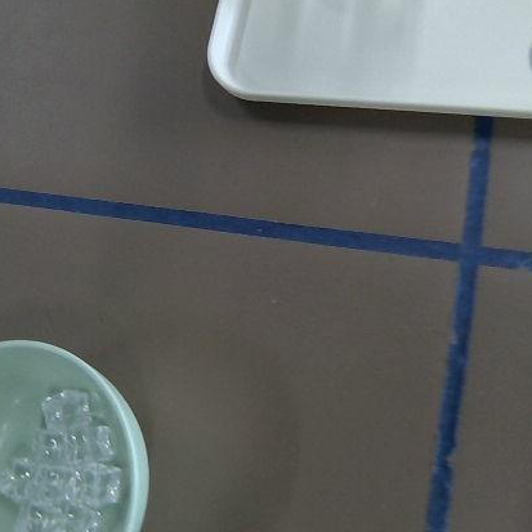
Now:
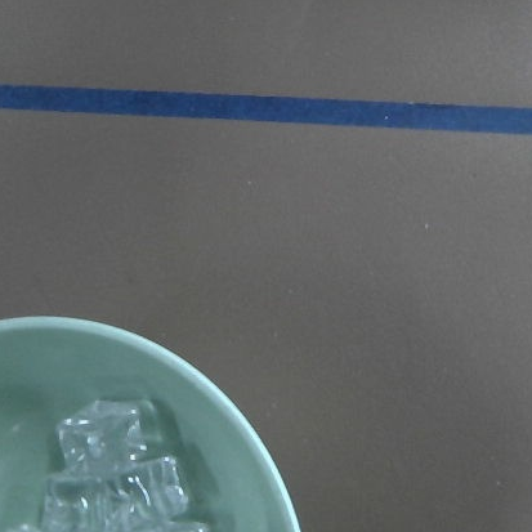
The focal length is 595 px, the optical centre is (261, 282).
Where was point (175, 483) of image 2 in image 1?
[105, 442]
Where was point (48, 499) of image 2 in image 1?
[35, 442]
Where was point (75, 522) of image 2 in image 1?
[48, 457]
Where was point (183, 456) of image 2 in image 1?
[113, 426]
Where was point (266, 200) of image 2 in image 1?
[182, 276]
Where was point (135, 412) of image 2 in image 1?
[86, 398]
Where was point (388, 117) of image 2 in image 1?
[261, 230]
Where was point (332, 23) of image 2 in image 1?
[237, 166]
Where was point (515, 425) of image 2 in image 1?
[305, 428]
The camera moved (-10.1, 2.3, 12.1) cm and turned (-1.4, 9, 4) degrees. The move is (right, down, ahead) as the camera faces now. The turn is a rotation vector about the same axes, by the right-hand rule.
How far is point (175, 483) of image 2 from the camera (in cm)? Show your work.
In image 1: (105, 442)
Lens distortion: small
Without the rotation = (105, 442) rotated by (1.4, -9, -4) degrees = (13, 449)
Disparity in x = 13 − 175 = -162 px
Pixels from centre = 13 − 261 = -248 px
Depth = (focal length × move right − pixels from centre × move ahead) / disparity = (595 × (-10.1) − (-248) × 12.1) / (-162) = (-6009.5 − (-3000.8)) / (-162) = -3008.7 / (-162) = 18.6 cm
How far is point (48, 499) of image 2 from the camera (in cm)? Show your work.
In image 1: (35, 442)
Lens distortion: small
Without the rotation = (35, 442) rotated by (1.4, -9, -4) degrees = (-65, 458)
Disparity in x = -65 − 48 = -113 px
Pixels from centre = -65 − 261 = -326 px
Depth = (focal length × move right − pixels from centre × move ahead) / disparity = (595 × (-10.1) − (-326) × 12.1) / (-113) = (-6009.5 − (-3944.6)) / (-113) = -2064.9 / (-113) = 18.3 cm
